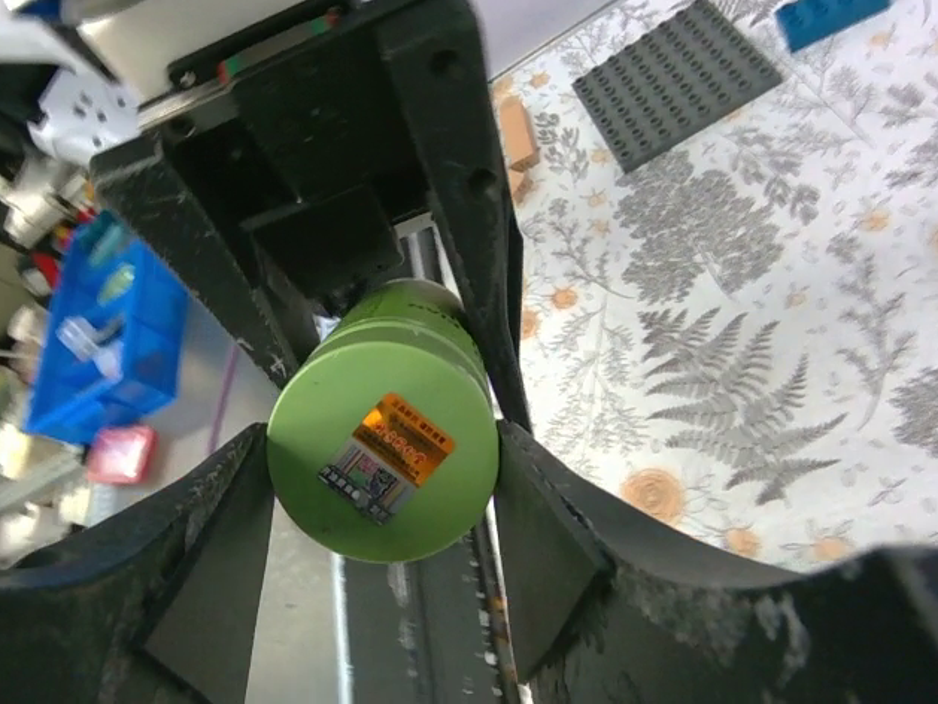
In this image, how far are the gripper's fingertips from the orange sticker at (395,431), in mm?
18
